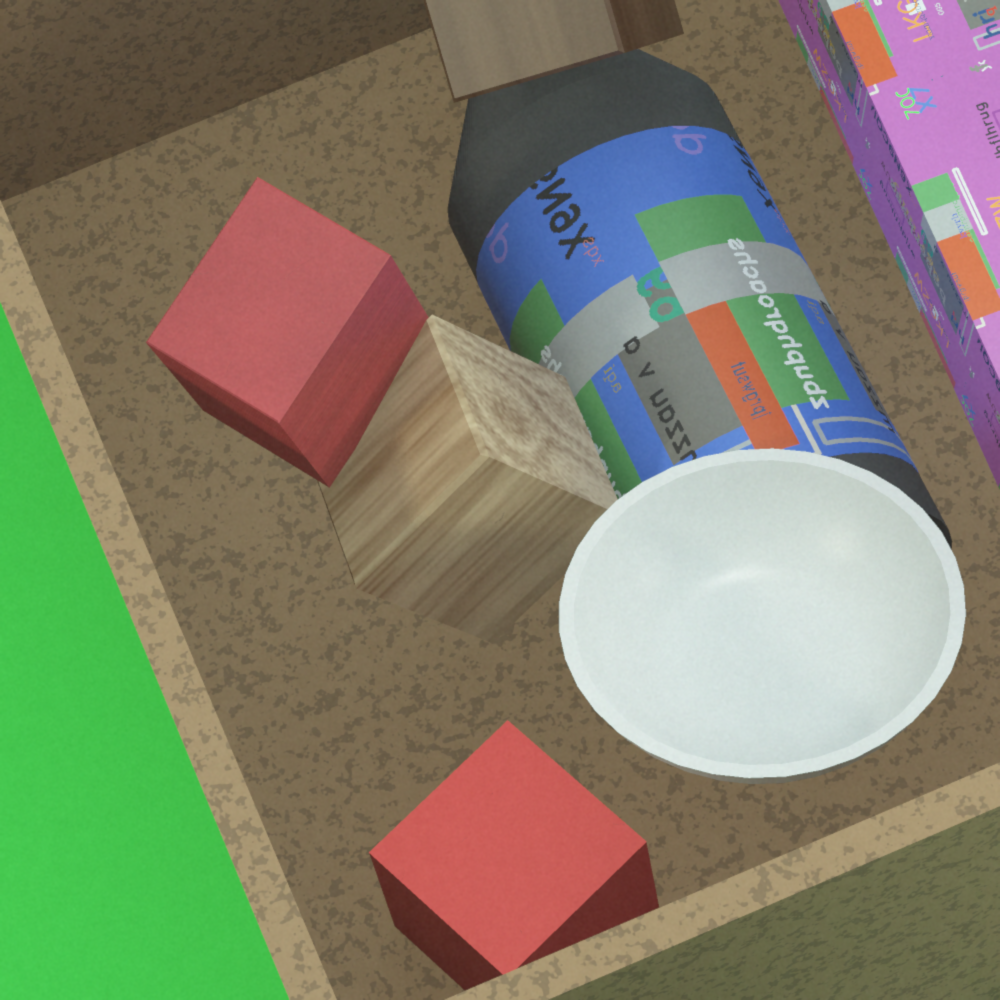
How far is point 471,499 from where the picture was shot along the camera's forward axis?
85.9 cm

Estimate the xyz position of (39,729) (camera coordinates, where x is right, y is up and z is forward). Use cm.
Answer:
(-10.5, -5.2, 94.2)

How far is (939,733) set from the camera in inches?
36.01

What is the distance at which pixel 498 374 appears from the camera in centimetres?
88.1

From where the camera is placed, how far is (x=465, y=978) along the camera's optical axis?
888 millimetres

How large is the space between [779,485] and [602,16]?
108 mm

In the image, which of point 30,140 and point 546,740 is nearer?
point 546,740

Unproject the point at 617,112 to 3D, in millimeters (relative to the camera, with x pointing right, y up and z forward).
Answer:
(26, 86, 919)

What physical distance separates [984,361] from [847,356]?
7.8 centimetres

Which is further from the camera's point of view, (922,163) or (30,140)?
(30,140)

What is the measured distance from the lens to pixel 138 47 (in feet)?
3.21

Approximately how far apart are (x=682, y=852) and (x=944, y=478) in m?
0.11

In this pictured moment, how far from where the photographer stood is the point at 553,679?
931mm

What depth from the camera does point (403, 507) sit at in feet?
2.83

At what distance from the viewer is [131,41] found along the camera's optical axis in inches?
38.37

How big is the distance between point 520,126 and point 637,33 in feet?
0.14

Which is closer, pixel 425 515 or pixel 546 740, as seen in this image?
pixel 425 515
